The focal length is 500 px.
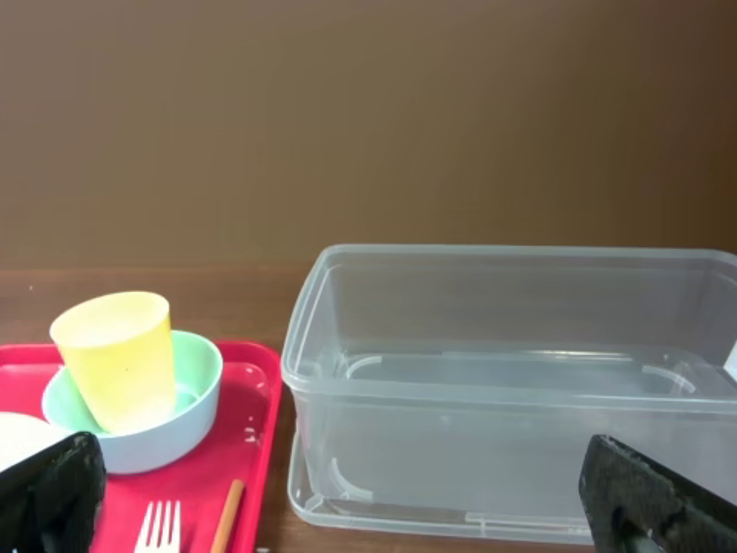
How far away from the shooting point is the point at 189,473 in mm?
320

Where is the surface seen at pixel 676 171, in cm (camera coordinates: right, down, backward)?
(35.4, -12.1, -58.8)

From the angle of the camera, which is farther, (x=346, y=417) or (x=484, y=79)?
(x=484, y=79)

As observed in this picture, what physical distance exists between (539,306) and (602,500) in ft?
1.135

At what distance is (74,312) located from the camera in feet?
1.112

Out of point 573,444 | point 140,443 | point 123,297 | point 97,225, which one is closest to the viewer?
point 573,444

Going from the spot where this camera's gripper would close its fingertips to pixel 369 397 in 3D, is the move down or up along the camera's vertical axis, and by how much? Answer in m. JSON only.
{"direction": "down", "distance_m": 0.025}

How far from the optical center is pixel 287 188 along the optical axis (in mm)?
589

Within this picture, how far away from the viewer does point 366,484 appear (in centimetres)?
29.9

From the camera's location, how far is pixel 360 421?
0.263 meters

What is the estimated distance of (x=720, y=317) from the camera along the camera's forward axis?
1.261 feet

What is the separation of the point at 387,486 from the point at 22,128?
1.856 feet

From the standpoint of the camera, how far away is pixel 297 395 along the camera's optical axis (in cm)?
25.3

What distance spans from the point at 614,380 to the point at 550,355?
5.2 cm

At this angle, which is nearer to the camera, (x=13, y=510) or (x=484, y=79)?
(x=13, y=510)

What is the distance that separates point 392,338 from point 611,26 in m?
0.392

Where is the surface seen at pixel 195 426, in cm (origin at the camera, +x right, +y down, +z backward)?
(-11.5, 9.9, -32.5)

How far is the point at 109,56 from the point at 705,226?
0.715 metres

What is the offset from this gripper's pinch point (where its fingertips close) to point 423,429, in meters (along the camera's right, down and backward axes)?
(0.033, 0.045, -0.166)

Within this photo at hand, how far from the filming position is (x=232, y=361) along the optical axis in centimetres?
43.0

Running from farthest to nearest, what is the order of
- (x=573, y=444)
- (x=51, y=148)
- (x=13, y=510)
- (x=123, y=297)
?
(x=51, y=148) → (x=123, y=297) → (x=573, y=444) → (x=13, y=510)

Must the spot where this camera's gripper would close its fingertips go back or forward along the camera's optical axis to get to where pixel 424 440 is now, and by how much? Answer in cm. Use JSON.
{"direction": "forward", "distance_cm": 17.1}

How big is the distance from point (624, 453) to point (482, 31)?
523mm

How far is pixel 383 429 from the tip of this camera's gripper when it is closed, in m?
0.176

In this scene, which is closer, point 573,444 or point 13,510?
point 13,510

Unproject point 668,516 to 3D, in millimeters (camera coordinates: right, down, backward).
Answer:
(43, 34, -73)

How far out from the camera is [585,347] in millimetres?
438
